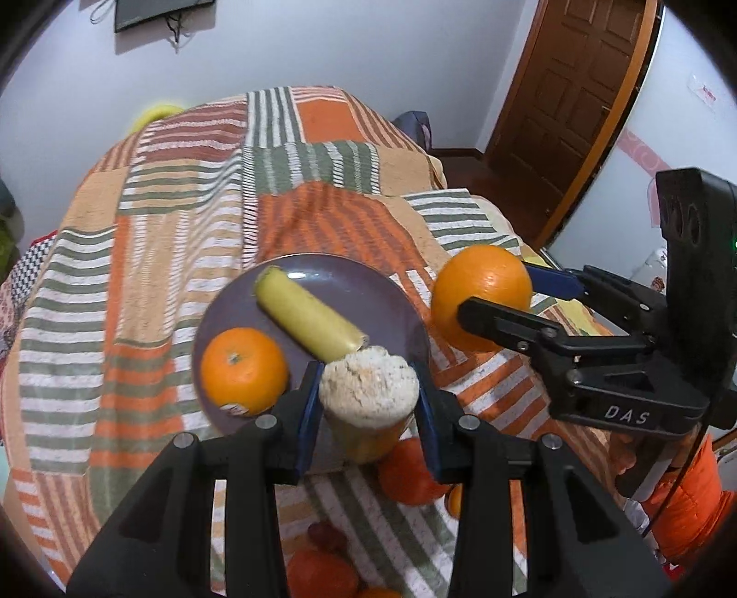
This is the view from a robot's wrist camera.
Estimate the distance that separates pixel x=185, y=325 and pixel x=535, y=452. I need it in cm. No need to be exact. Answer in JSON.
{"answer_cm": 25}

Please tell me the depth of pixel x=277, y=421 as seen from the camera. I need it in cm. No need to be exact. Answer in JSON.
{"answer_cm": 8}

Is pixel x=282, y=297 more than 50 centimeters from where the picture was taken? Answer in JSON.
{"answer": false}

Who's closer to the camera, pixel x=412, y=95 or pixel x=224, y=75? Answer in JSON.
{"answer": "pixel x=224, y=75"}

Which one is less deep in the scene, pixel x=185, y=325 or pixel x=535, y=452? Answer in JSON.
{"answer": "pixel x=535, y=452"}

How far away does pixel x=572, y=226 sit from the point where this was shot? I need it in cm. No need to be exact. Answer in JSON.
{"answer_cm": 103}

